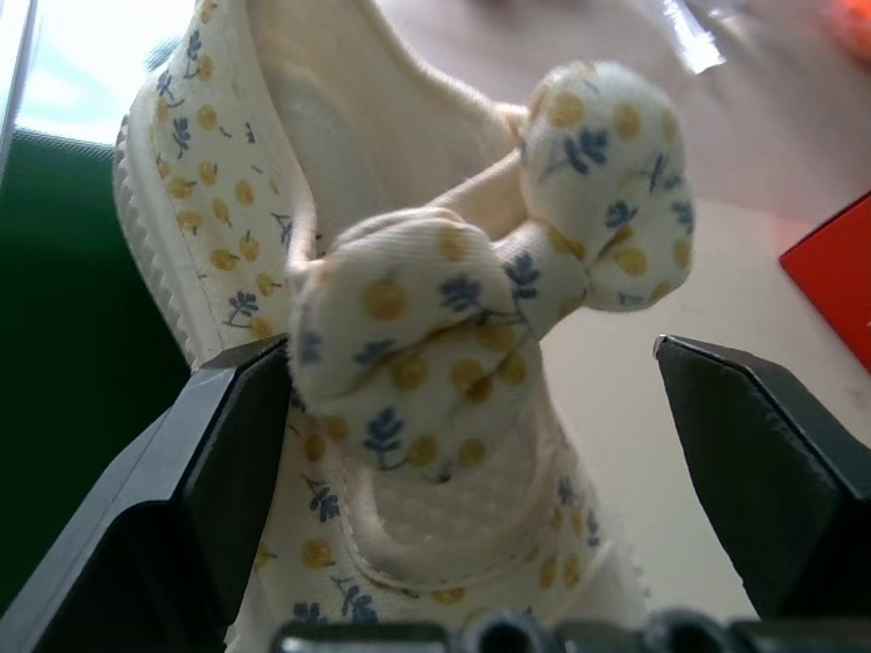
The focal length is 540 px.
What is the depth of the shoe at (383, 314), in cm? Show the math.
Real span ≈ 9.3 cm
Edges: (173, 329), (663, 296)
Span in the image = sqrt((663 - 173)^2 + (329 - 296)^2) = 491 px
Distance = focal length * real span / span in the image = 540 * 9.3 / 491 = 10.2 cm
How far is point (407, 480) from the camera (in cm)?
8.6
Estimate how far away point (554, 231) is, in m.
0.07
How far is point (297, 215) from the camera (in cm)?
10.1
